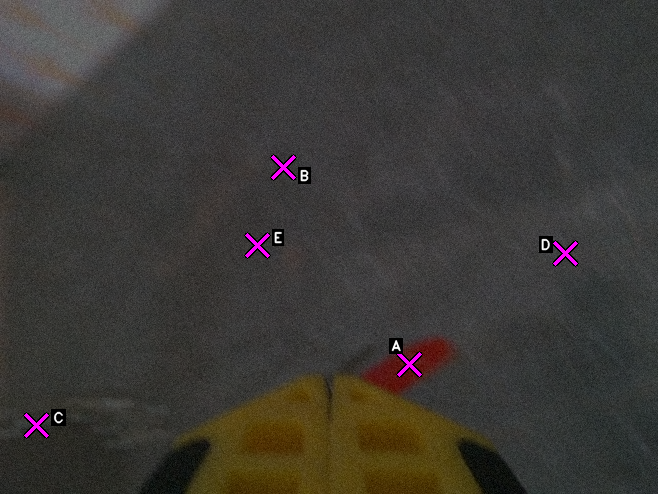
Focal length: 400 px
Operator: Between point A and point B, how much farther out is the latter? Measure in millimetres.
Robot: 75
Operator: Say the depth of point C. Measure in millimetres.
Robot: 485
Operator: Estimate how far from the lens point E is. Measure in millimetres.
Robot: 336
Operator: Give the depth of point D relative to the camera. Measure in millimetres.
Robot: 217
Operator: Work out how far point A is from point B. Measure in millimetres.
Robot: 183
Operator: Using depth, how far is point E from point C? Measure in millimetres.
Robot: 400
